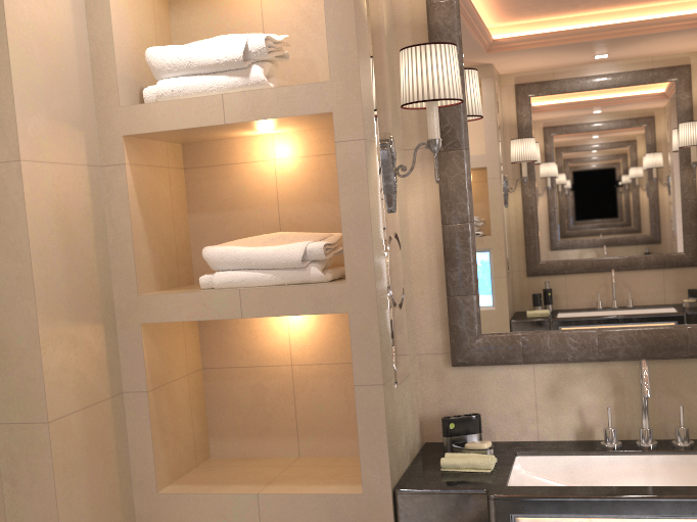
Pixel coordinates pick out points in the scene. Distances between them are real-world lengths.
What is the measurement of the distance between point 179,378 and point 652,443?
1407 mm

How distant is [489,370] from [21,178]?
146 cm

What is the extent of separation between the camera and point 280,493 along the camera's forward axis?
2.46m

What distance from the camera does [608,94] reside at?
2.63m

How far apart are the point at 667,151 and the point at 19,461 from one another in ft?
6.38

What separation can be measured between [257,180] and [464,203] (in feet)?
2.11

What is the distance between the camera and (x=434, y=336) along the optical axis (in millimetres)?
2827

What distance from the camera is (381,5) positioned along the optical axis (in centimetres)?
262

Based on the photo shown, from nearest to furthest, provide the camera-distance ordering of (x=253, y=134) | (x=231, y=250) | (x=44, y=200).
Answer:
(x=44, y=200)
(x=231, y=250)
(x=253, y=134)

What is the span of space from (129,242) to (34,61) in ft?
1.78

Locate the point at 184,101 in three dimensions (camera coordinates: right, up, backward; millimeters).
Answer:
(-442, 429, -2461)

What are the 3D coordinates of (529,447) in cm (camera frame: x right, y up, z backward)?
(54, -56, -269)

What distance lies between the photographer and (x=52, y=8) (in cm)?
236

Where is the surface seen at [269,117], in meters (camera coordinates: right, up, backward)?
(-0.21, 0.38, -2.40)

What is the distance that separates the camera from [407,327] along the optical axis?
2708 millimetres

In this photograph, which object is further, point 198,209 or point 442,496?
point 198,209

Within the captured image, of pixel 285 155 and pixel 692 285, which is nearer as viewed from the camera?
pixel 692 285

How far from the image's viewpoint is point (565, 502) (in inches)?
87.2

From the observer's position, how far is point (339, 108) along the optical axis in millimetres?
2350

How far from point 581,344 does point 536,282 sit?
0.74ft

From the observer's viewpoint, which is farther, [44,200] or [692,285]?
[692,285]

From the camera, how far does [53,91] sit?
7.67 ft

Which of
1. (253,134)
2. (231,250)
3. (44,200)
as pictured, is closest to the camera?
(44,200)
